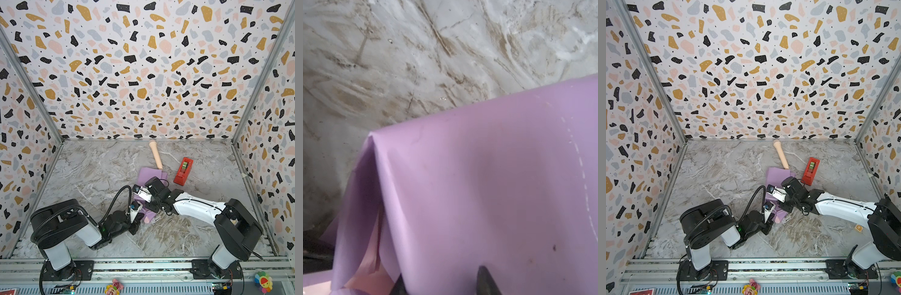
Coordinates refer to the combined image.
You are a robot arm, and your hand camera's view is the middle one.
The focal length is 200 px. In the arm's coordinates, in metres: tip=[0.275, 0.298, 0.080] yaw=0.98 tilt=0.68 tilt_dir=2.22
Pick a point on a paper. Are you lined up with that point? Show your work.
Paper: pixel (535, 187)
Spot straight below the gripper: (441, 279)
Error right in the image ≈ 0.047 m
Error up in the image ≈ 0.040 m
Image right, in the arm's axes = (cos(yaw), sin(yaw)) = (cos(0.98), sin(0.98)) = (0.557, 0.830)
Image up, in the arm's axes = (-sin(yaw), cos(yaw)) = (-0.830, 0.557)
Move = error right × image right + error up × image up = 0.047 × (0.557, 0.830) + 0.040 × (-0.830, 0.557) = (-0.007, 0.061) m
New position = tip + move = (0.275, 0.298) + (-0.007, 0.061) = (0.268, 0.359) m
Length of the move = √((-0.007)² + 0.061²) = 0.061 m
Lined up (within 0.02 m)? 0.061 ≥ 0.02, so no
